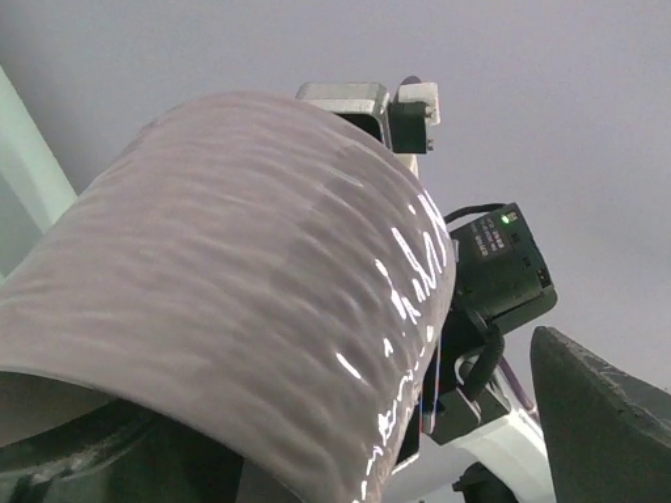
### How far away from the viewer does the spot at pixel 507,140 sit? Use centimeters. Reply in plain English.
From the viewpoint of this photo, the spot at pixel 507,140 is 73.1 cm away.

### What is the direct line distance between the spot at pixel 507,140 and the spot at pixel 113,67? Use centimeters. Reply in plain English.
Between the spot at pixel 507,140 and the spot at pixel 113,67, the distance is 51.9 cm.

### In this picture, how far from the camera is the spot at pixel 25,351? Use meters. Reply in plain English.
Relative to the camera, the spot at pixel 25,351 sits at a depth of 0.089 m.

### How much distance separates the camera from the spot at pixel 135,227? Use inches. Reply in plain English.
The camera sees the spot at pixel 135,227 at a depth of 4.1 in.

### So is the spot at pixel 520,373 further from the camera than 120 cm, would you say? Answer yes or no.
no

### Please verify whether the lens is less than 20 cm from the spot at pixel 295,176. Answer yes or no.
yes

